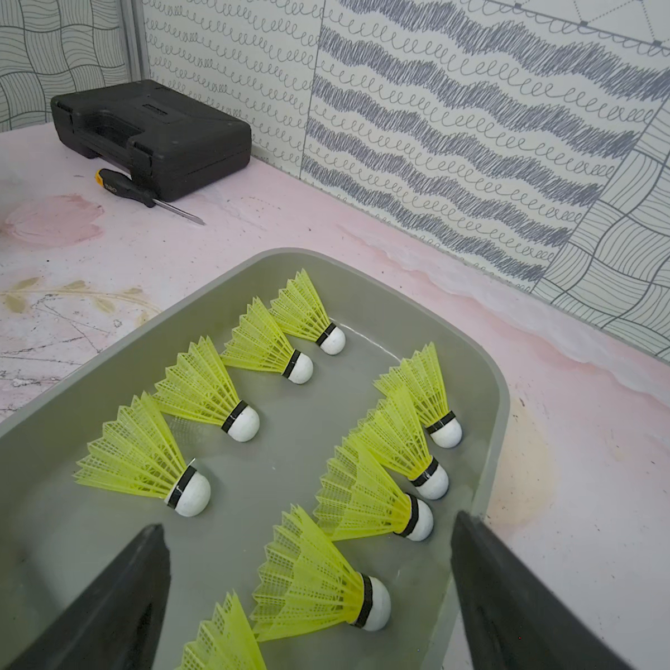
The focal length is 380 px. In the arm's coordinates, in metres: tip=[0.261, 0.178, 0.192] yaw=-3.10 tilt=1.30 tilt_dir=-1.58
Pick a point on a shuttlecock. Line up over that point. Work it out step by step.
Shuttlecock: at (135, 462)
Going straight down, the gripper lands at: (259, 654)
Gap right in the image ~ -0.087 m
Gap up in the image ~ 0.085 m
Image right, in the arm's axes = (cos(yaw), sin(yaw)) = (cos(-3.10), sin(-3.10)) = (-0.999, -0.042)
Image up, in the arm's axes = (-sin(yaw), cos(yaw)) = (0.042, -0.999)
Move = gap right * image right + gap up * image up = -0.087 * (-0.999, -0.042) + 0.085 * (0.042, -0.999) = (0.090, -0.081) m
New position = tip + move = (0.261, 0.178) + (0.090, -0.081) = (0.351, 0.097) m
Length of the move = sqrt(0.090**2 + (-0.081)**2) = 0.121 m
Lined up already (within 0.02 m)? 0.121 >= 0.02, so no
